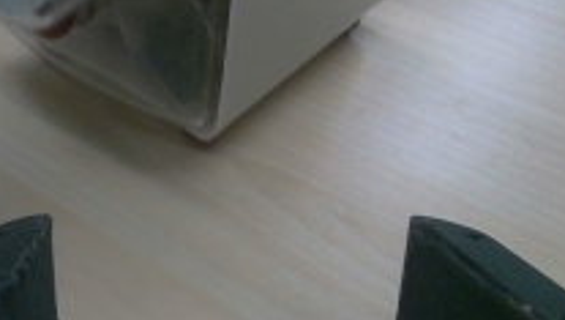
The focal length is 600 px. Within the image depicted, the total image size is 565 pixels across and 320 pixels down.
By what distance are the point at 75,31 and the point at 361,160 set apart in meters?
0.13

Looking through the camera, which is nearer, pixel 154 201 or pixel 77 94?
pixel 154 201

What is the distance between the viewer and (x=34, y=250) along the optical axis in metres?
0.08

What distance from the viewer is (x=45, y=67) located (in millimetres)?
276

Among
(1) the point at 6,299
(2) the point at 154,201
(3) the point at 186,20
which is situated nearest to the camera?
(1) the point at 6,299

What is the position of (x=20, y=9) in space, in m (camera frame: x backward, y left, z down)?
(-0.140, 0.064, -0.037)

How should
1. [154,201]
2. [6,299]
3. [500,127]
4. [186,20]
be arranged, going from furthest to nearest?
1. [500,127]
2. [154,201]
3. [186,20]
4. [6,299]

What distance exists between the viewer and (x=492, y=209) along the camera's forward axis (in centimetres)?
25.3

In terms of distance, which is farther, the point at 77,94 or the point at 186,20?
the point at 77,94

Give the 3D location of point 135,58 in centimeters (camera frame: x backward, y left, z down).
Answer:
(-21.5, 5.4, -3.7)

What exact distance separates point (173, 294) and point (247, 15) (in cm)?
9.7

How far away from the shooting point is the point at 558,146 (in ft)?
0.96

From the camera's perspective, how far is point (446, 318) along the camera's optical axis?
92mm

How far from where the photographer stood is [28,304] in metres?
0.08

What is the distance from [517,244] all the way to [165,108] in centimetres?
14.3

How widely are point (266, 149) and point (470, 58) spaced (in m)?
0.14

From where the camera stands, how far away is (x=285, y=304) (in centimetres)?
20.1

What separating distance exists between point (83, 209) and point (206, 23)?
82 millimetres

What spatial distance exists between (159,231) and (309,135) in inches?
3.40

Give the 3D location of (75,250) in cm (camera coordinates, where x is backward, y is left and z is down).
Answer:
(-20.1, 7.4, 3.2)

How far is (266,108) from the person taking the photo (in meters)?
0.28

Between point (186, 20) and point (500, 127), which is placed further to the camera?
point (500, 127)

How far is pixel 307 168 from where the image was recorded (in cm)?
25.3
